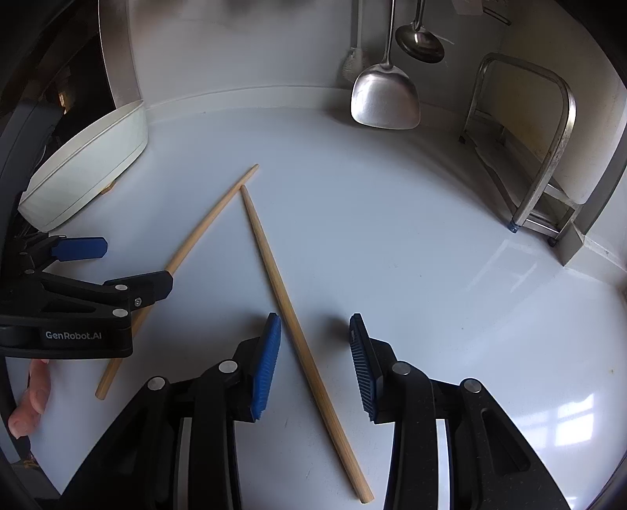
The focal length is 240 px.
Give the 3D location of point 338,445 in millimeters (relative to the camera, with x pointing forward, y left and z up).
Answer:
(90, -11, -85)

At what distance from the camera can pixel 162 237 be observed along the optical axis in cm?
16.6

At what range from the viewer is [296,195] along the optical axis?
0.19m

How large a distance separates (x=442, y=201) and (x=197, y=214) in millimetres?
217

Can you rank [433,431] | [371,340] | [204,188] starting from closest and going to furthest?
[433,431], [371,340], [204,188]

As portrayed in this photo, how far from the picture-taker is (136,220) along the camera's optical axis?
0.18 meters

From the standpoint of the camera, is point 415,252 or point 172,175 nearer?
point 415,252

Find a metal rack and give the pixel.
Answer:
(548, 157)

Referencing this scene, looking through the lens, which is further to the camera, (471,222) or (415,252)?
(471,222)

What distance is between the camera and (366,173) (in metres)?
0.22

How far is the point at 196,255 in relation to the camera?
15.6 centimetres

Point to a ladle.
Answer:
(419,39)

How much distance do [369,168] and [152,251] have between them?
0.692ft

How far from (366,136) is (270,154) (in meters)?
0.13

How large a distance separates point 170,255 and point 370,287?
0.14 m

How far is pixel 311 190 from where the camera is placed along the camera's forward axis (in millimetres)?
198

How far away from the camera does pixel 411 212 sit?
18.4 cm

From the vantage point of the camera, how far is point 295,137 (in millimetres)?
265

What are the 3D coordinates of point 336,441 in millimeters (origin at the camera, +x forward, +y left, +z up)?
(91, -10, -82)
